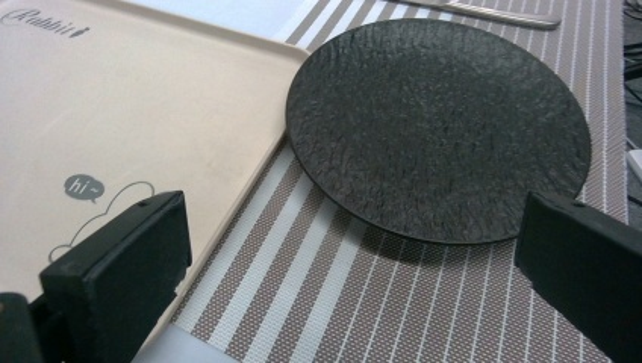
The black rough-textured plate width? -> 20.4cm
